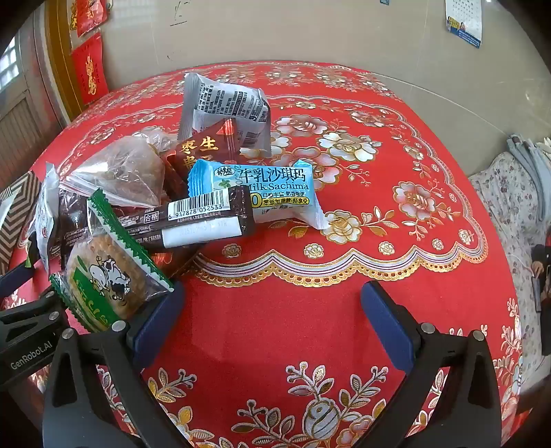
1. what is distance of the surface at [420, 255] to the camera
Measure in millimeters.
125 millimeters
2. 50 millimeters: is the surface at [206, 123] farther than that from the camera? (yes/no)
yes
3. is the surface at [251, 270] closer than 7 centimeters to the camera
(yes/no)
no
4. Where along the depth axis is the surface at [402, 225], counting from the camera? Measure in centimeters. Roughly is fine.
14 centimeters
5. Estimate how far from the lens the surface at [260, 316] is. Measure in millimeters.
106 millimeters
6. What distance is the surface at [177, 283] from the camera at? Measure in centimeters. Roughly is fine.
10 centimeters
